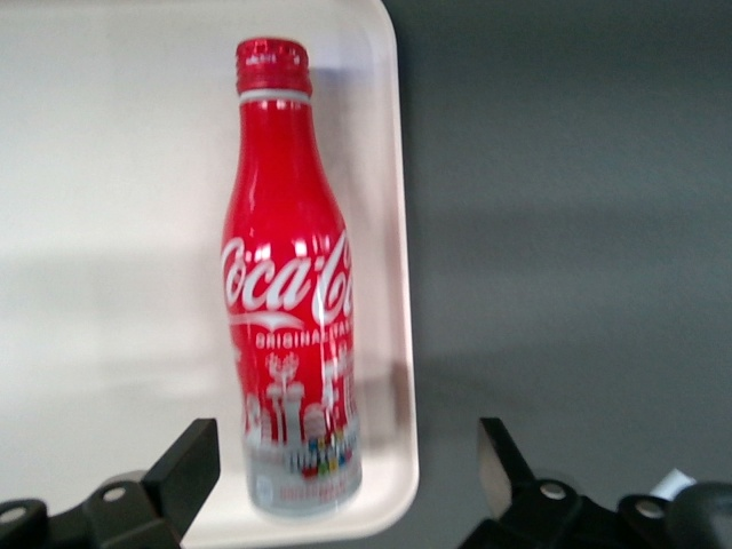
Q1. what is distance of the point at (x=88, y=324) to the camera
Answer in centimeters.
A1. 21.0

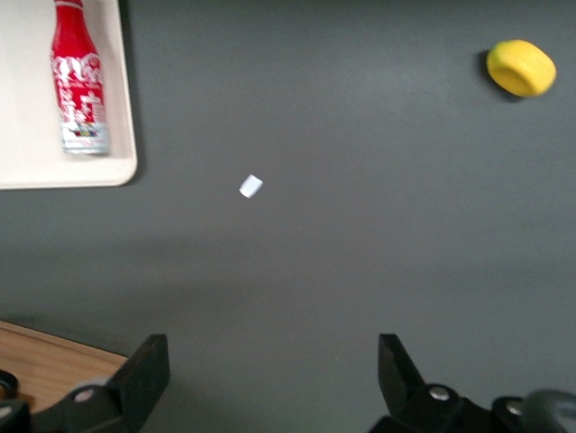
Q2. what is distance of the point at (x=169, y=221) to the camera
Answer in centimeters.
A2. 49.4

